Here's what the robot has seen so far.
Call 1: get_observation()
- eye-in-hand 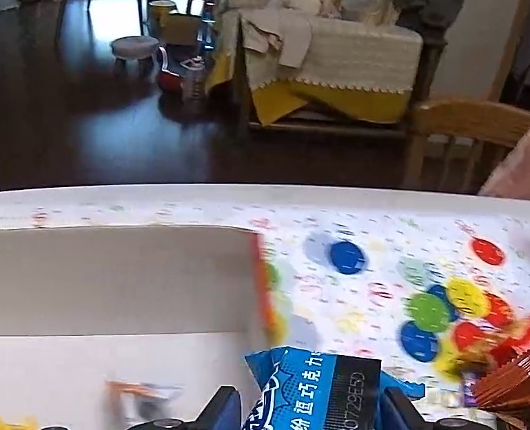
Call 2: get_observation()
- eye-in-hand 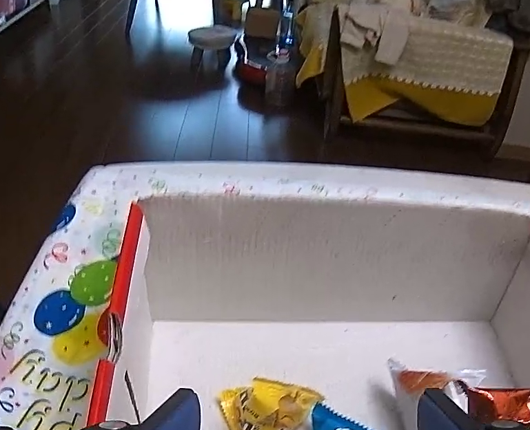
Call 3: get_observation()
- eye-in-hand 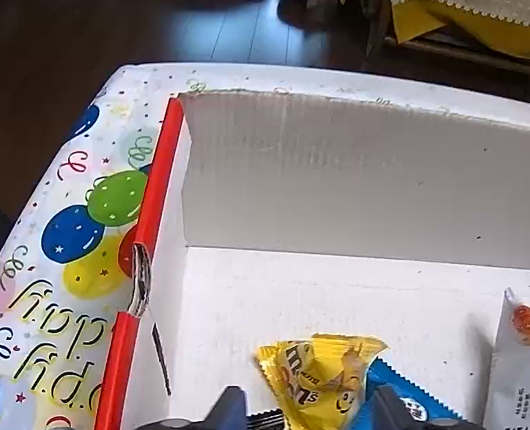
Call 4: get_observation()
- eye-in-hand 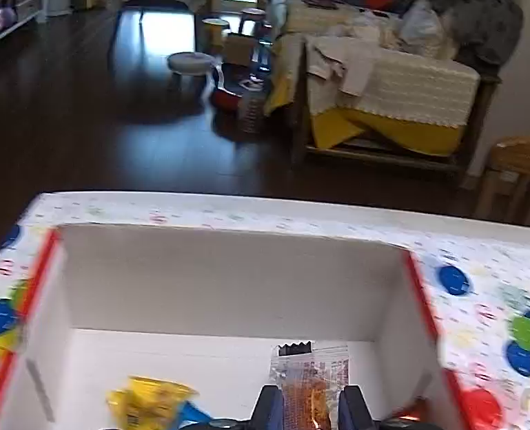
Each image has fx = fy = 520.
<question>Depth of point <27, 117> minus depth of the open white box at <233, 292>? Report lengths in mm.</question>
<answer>1977</answer>
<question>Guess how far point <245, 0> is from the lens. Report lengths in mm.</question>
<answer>4339</answer>
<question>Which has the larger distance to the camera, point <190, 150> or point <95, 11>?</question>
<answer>point <95, 11></answer>
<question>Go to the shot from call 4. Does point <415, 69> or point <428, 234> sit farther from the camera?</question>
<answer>point <415, 69></answer>
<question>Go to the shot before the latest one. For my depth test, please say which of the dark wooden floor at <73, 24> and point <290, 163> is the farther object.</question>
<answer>dark wooden floor at <73, 24></answer>
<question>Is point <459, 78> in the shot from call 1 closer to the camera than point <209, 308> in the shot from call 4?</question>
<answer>no</answer>
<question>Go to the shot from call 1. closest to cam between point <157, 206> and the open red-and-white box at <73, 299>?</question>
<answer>open red-and-white box at <73, 299></answer>
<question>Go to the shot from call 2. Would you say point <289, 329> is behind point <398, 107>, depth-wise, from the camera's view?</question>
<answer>no</answer>
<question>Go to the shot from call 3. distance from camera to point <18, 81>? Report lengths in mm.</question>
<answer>1727</answer>
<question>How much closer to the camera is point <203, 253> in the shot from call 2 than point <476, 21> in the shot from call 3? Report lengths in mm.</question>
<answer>1392</answer>
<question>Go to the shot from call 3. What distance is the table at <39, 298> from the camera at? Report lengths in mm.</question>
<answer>272</answer>
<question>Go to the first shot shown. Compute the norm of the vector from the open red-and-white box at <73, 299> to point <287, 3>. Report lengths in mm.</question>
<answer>1966</answer>
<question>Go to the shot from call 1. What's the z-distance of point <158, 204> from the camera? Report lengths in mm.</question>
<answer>559</answer>
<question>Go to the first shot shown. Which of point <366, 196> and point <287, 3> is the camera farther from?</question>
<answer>point <287, 3></answer>
